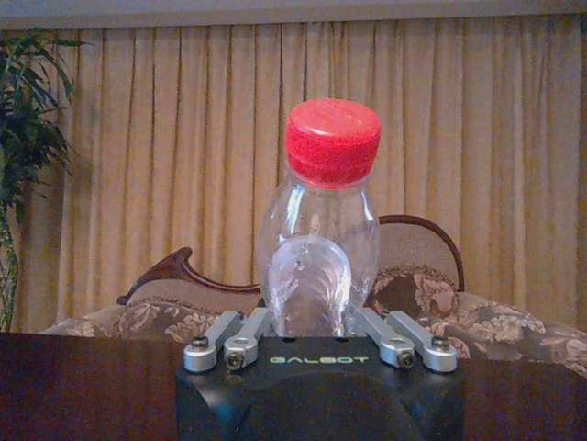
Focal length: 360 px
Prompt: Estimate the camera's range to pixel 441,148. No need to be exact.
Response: 2.2 m

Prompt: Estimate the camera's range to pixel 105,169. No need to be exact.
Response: 2.4 m

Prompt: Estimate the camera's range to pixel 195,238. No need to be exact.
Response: 2.3 m

